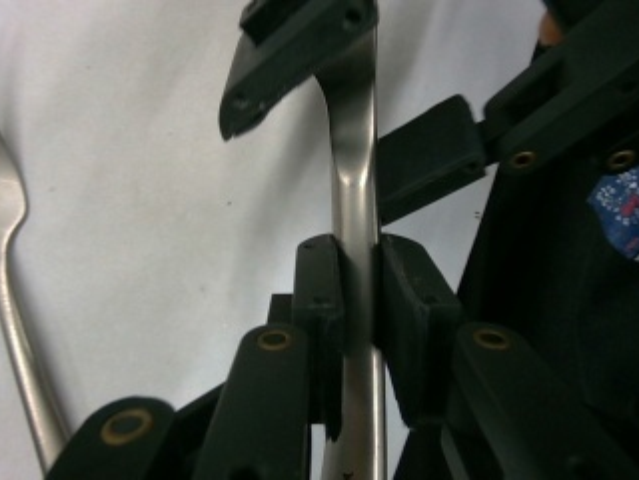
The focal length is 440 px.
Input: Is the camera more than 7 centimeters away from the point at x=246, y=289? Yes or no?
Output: Yes
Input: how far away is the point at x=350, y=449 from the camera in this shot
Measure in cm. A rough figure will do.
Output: 8 centimeters
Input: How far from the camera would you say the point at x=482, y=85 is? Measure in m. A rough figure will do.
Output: 0.17 meters
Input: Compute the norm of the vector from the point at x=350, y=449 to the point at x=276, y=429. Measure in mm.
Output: 39 millimeters
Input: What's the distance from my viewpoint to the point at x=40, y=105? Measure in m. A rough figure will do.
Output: 0.14 meters
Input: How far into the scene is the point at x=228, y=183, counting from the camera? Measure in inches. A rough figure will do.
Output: 6 inches
